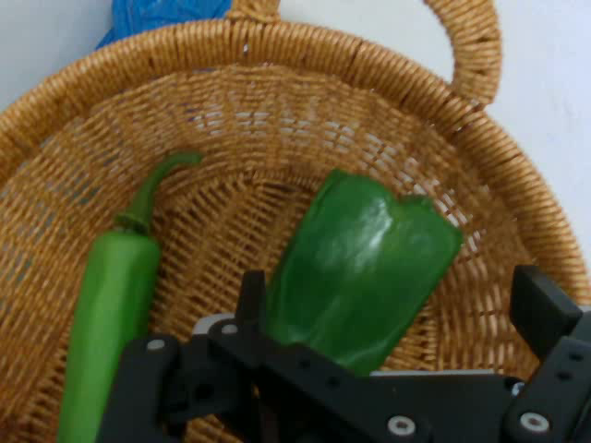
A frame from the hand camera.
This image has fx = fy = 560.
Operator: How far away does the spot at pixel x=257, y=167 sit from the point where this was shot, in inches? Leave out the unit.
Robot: 10.7
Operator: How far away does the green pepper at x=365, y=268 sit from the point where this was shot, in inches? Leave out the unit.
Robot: 8.2
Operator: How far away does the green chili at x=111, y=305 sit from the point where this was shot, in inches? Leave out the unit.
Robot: 9.5
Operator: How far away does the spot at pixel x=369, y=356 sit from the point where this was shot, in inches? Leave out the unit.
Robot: 8.3
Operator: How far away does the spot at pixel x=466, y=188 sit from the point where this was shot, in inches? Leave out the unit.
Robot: 9.3
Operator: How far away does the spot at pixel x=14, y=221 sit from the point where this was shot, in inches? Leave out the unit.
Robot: 10.0
